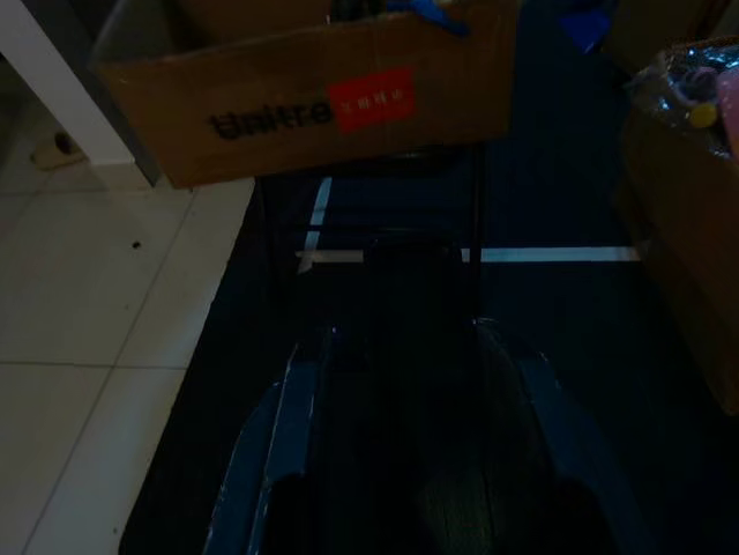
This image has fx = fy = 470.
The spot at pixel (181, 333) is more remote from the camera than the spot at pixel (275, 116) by 18in.
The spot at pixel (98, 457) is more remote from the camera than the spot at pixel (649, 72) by 8in.
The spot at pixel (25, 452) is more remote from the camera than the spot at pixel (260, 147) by 13in.
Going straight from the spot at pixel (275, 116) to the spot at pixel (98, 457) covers 29in.
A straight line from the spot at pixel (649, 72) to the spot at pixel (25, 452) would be 51in long.
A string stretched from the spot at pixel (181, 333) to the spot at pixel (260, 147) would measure 23in.
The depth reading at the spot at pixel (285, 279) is 42in.
